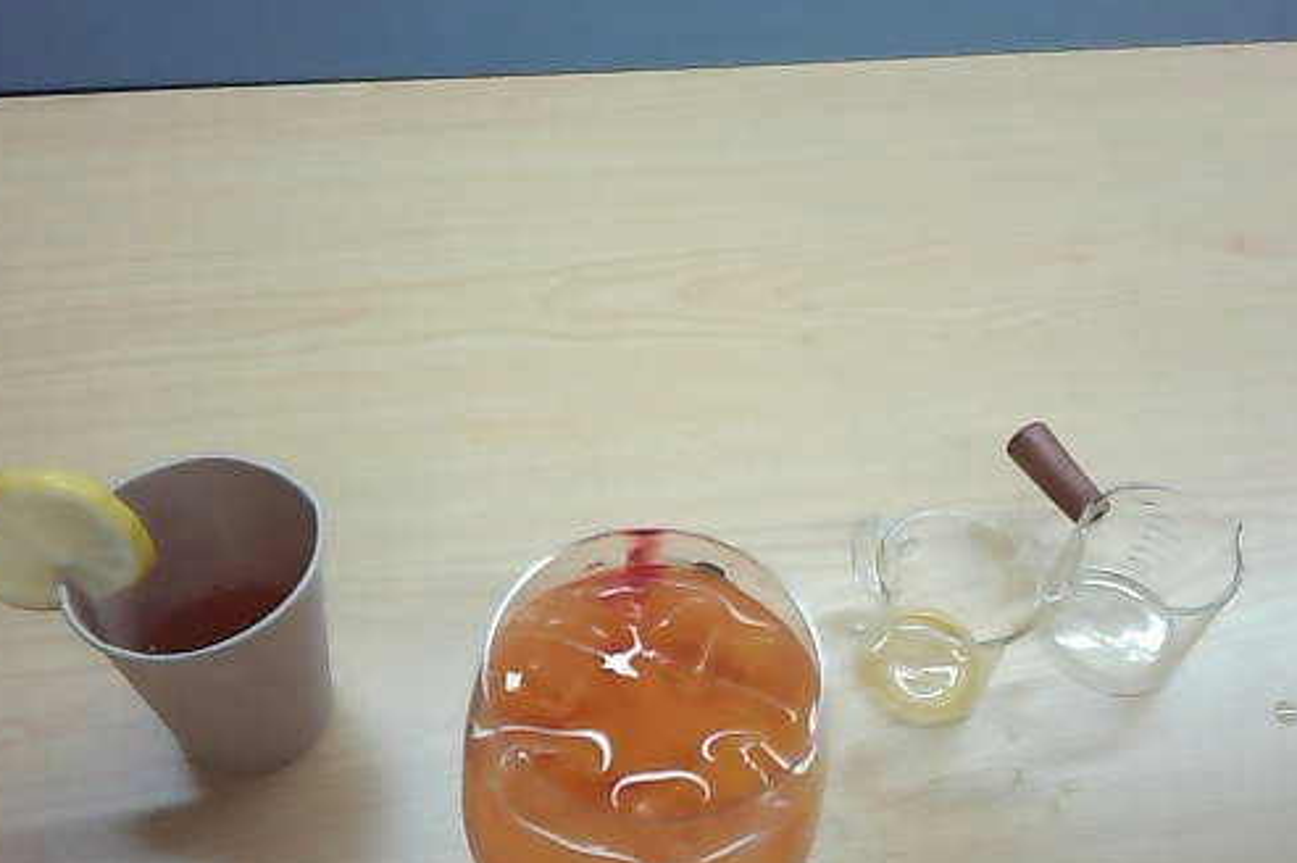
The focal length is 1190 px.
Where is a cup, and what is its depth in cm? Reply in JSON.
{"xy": [217, 664], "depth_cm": 34.5}
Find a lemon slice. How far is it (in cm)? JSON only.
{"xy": [30, 532], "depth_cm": 34.0}
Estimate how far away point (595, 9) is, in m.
0.963
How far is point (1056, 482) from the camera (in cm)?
47.5
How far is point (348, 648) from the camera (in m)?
0.449
